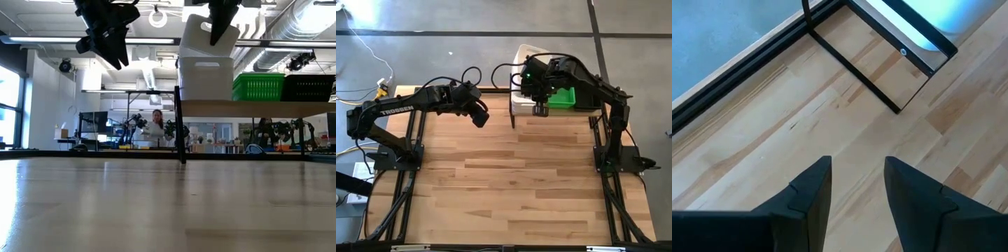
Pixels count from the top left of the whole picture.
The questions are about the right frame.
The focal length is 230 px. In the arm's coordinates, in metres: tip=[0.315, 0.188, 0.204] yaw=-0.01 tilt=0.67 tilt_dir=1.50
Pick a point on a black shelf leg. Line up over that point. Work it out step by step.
Black shelf leg: at (853, 68)
Going straight down, the gripper lands at: (841, 190)
Gap right in the image ≈ 0.017 m
Gap up in the image ≈ 0.192 m
Image right, in the arm's axes = (cos(yaw), sin(yaw)) = (cos(-0.01), sin(-0.01)) = (1.000, -0.010)
Image up, in the arm's axes = (-sin(yaw), cos(yaw)) = (0.010, 1.000)
Move = gap right × image right + gap up × image up = 0.017 × (1.000, -0.010) + 0.192 × (0.010, 1.000) = (0.019, 0.192) m
Goal = tip + move = (0.315, 0.188) + (0.019, 0.192) = (0.334, 0.380) m
Length of the move = √(0.019² + 0.192²) = 0.193 m
Lined up before the move (within 0.02 m)? 0.193 ≥ 0.02, so no
